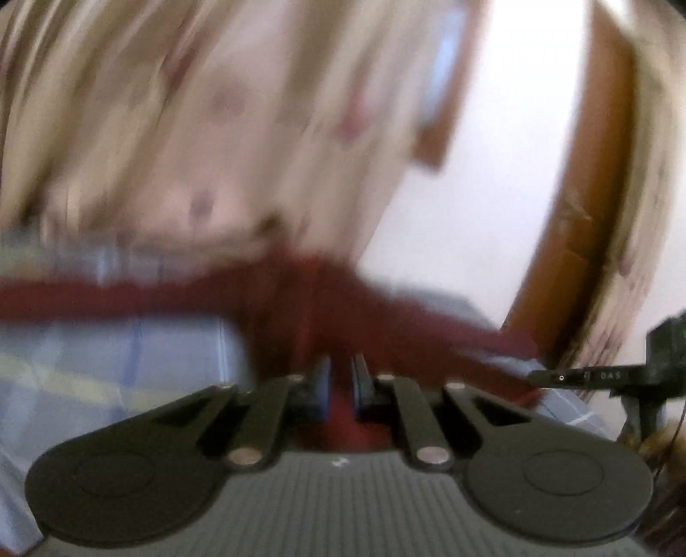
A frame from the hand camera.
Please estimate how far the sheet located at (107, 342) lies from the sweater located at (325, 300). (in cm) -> 33.7 cm
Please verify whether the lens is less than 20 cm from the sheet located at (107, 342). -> no
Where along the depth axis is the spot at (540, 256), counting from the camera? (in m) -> 0.965 m
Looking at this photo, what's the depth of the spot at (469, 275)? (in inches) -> 36.5 in
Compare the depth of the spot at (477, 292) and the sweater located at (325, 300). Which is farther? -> the spot at (477, 292)
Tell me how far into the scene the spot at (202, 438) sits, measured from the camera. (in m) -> 0.063 m
